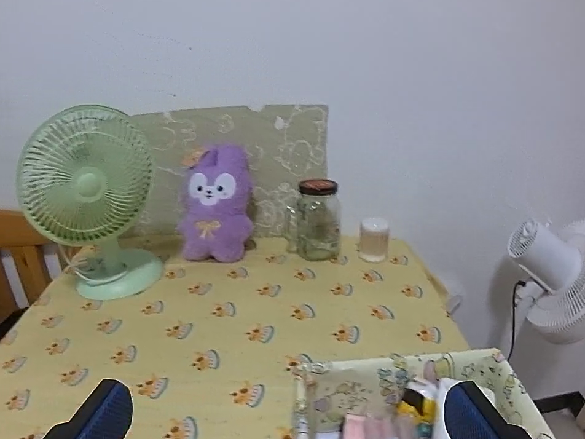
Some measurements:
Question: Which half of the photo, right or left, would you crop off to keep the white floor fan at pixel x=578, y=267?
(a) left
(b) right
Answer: (a) left

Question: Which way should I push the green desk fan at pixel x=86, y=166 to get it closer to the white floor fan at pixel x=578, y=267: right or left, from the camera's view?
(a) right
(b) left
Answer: (a) right

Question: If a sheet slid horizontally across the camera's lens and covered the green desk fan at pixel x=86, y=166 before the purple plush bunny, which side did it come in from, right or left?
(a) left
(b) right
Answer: (a) left

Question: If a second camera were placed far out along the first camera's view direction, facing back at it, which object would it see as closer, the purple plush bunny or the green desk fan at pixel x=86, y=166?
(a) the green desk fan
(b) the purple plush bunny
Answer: (b) the purple plush bunny

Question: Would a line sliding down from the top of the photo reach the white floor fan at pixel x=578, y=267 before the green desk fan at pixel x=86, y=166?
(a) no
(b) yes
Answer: (a) no

